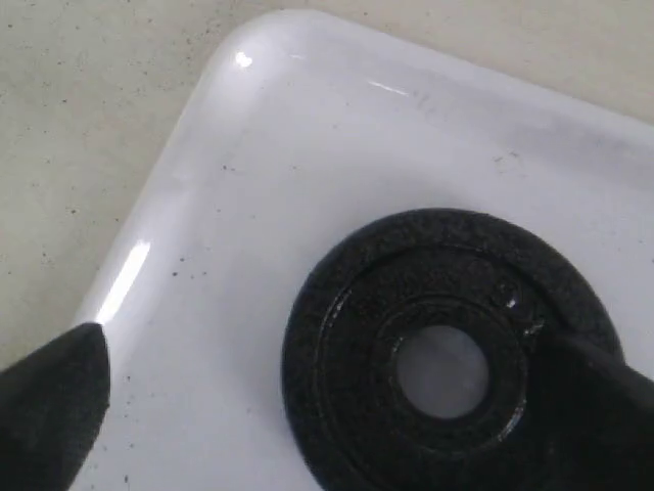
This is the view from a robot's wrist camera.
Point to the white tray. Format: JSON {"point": [308, 153]}
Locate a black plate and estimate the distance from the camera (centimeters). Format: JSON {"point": [347, 339], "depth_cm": 14}
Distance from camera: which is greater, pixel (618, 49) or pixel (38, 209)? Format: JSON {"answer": "pixel (38, 209)"}
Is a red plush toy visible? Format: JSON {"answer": false}
